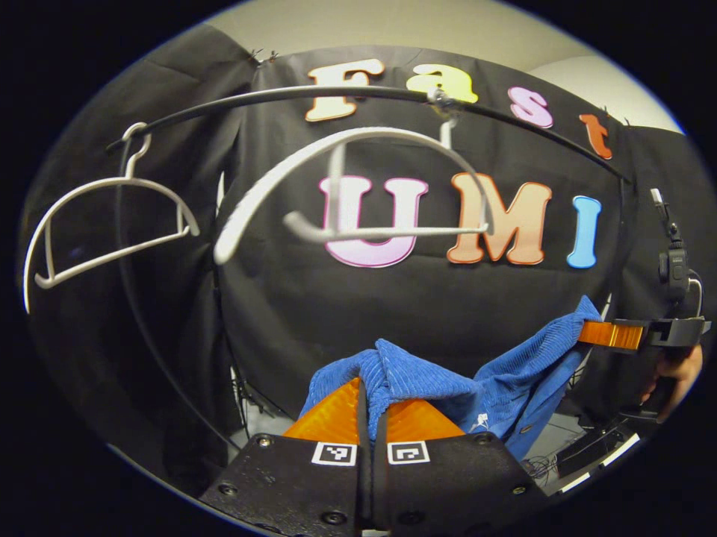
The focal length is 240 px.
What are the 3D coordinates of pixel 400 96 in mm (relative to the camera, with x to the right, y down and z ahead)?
(39, -197, 177)

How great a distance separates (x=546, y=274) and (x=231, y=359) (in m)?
1.19

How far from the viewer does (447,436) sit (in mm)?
66

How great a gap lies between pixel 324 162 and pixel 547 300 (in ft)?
2.87

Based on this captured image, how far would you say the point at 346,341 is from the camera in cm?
74.0

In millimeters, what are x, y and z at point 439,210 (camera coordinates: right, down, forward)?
(224, -184, 619)

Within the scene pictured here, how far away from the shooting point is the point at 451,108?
0.18m

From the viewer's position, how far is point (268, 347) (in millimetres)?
778

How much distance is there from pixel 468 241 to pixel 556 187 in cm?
37.5

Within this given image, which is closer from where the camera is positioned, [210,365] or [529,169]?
[529,169]

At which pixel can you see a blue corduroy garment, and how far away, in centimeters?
[461, 384], 10.9 centimeters

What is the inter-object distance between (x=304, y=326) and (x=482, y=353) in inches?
24.18

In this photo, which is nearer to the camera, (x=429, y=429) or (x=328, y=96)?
(x=429, y=429)

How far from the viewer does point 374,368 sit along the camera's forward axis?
124 mm

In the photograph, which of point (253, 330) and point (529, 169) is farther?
point (253, 330)

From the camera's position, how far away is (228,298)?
28.30 inches

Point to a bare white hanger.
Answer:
[349, 194]

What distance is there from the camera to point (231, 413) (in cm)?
76.9

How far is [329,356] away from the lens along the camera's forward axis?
2.508ft

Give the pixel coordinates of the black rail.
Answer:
(341, 91)
